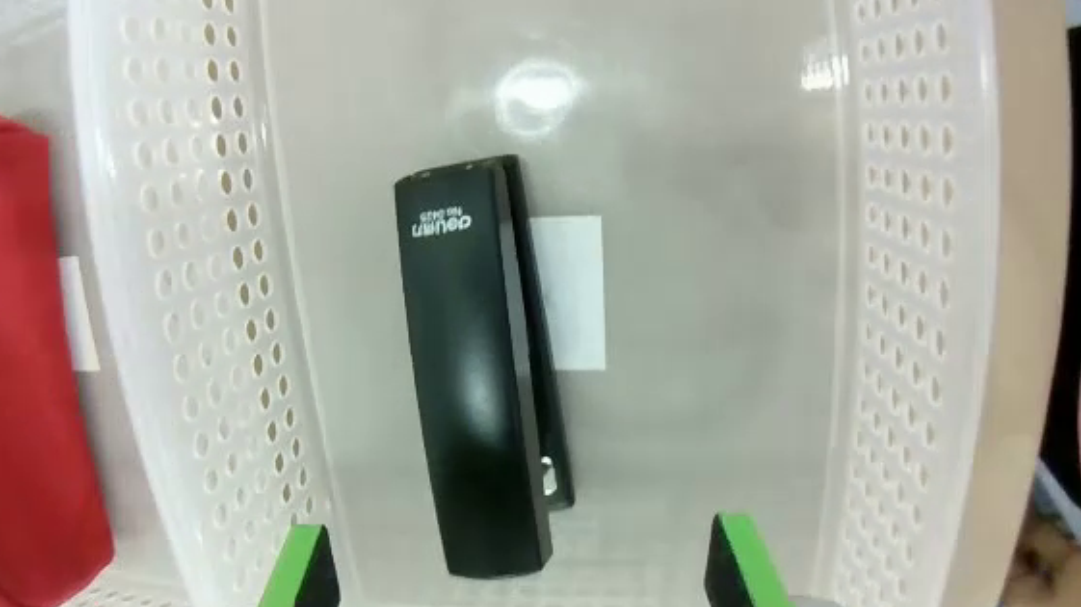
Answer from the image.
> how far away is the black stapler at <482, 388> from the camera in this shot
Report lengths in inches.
Around 7.0 in.
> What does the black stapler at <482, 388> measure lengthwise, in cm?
Around 11.1 cm.
